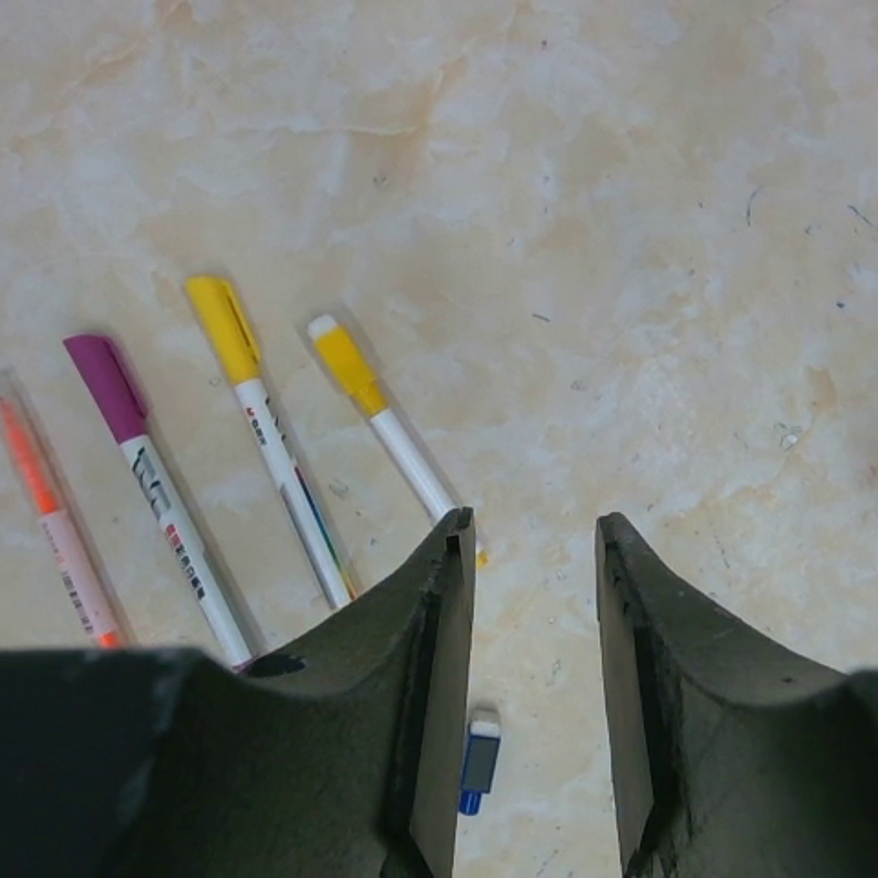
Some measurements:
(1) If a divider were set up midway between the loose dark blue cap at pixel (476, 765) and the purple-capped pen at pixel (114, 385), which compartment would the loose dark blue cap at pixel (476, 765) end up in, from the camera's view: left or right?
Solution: right
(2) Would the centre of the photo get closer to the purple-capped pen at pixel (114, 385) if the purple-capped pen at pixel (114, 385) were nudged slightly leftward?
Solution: no
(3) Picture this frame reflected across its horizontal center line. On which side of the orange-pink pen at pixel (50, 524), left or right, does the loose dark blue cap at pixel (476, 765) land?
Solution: right
